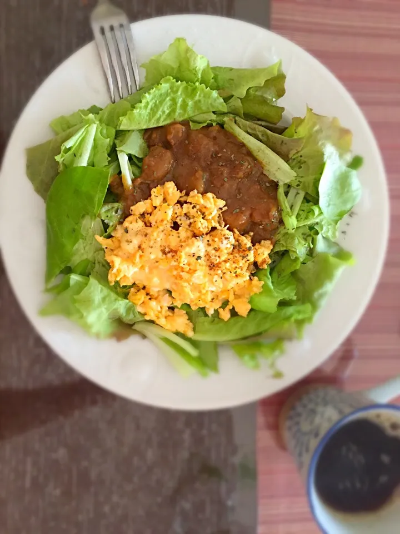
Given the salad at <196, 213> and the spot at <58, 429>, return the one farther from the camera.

spot at <58, 429>

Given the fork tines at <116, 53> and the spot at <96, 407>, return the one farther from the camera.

spot at <96, 407>

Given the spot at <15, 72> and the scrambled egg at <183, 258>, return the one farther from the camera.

spot at <15, 72>

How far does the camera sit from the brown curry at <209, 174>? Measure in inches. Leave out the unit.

17.2

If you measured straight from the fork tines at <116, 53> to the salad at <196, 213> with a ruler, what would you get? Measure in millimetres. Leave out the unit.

121

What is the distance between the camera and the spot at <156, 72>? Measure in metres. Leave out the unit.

0.437

